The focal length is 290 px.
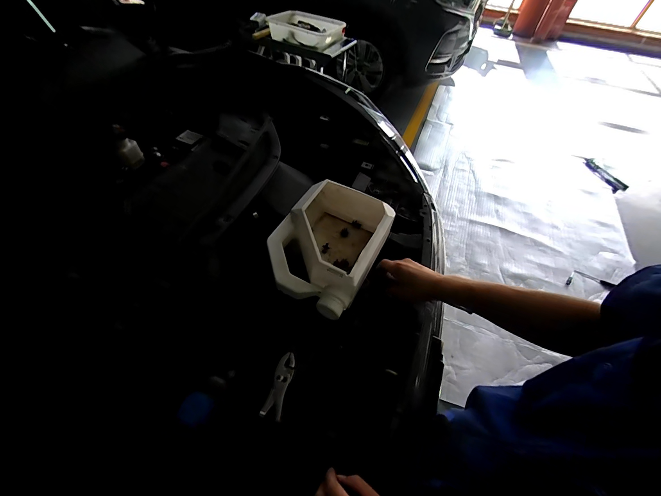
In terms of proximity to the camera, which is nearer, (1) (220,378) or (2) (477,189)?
(1) (220,378)

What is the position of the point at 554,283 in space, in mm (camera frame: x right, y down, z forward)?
(1324, 211, 1729)

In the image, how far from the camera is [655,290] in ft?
0.97

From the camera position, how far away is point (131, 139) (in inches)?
34.57

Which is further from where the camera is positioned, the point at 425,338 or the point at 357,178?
the point at 357,178

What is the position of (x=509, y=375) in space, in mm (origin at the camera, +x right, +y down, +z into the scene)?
(863, 614, 1411)

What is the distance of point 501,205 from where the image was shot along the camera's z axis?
83.27 inches

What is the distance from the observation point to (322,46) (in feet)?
5.95

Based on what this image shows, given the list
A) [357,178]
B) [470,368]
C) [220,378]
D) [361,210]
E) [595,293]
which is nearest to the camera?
[220,378]

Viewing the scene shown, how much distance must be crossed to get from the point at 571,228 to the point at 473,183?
71.4 centimetres

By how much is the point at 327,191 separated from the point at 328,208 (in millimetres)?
58

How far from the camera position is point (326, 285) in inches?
21.50

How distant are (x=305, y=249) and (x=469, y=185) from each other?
6.646 feet

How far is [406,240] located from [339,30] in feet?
6.12

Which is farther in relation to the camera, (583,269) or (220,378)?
(583,269)

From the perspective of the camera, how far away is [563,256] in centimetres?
186.8

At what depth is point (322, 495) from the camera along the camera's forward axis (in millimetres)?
376

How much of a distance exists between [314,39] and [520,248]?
1.85m

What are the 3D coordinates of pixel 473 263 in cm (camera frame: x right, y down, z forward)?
(86.7, 9.5, 176.9)

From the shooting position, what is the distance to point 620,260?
6.270 feet

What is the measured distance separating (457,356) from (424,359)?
1.04m

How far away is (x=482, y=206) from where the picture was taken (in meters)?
2.07

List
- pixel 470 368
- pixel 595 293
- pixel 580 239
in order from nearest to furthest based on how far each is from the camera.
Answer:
1. pixel 470 368
2. pixel 595 293
3. pixel 580 239
